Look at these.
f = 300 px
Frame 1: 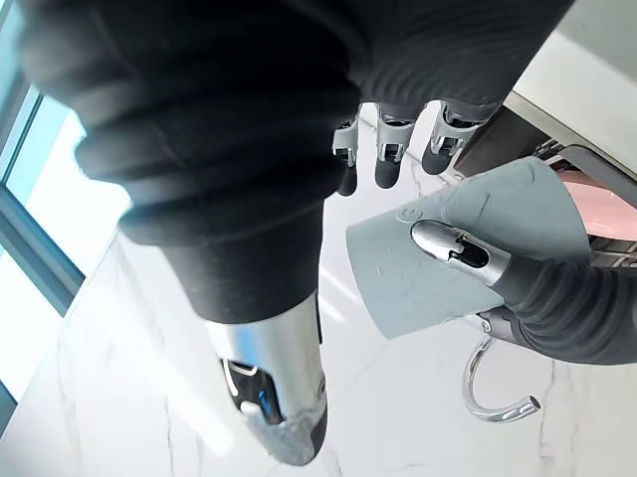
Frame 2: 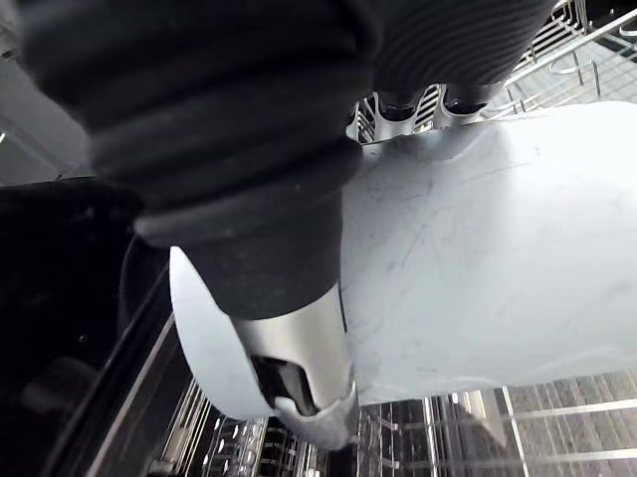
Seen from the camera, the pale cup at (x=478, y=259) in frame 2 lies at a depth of 0.08 metres.
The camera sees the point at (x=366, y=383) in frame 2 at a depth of 0.09 metres.
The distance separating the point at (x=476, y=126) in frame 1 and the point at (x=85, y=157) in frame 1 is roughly 0.15 metres.
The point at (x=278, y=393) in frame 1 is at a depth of 0.07 metres.
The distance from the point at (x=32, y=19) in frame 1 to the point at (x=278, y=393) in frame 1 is 0.08 metres.
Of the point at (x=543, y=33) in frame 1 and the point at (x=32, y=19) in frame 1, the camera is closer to the point at (x=32, y=19) in frame 1.
